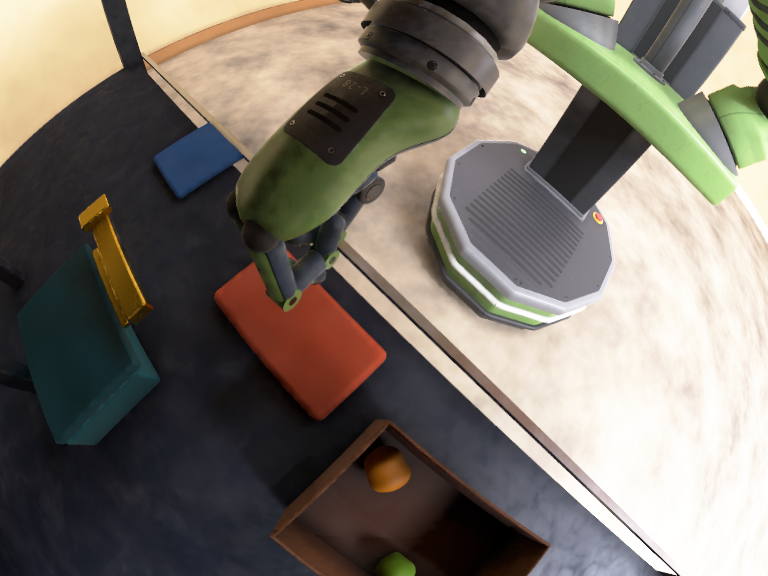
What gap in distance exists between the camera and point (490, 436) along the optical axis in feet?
0.905

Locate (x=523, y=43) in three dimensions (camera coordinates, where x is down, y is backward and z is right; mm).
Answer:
(-101, -96, 58)

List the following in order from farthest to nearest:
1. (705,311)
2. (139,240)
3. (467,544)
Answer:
(705,311) > (139,240) > (467,544)

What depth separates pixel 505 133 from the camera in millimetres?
1400

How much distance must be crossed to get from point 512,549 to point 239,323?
1.069 ft

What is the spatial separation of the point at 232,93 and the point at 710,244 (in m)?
3.322

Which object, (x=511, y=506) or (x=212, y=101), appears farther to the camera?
(x=212, y=101)

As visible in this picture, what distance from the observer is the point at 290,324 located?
278mm

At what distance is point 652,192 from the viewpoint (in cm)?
151.5

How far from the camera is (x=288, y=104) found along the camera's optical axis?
1.269 metres

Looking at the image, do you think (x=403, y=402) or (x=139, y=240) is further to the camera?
(x=139, y=240)

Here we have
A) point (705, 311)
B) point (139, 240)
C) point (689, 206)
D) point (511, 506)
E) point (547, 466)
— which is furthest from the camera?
point (689, 206)

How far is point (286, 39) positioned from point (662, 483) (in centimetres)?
315.0

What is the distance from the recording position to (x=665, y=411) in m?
0.922

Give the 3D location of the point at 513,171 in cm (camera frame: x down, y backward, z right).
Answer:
(-36.6, -90.0, 40.7)

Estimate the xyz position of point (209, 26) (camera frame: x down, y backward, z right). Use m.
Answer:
(-1.833, -1.458, -1.223)

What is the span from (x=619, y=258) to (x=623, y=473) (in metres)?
0.936

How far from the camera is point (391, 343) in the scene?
11.84 inches

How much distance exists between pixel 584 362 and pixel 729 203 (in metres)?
3.640

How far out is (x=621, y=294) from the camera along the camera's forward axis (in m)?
1.113

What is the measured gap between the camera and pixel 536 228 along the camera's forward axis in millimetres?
819

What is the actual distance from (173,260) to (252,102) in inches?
52.81
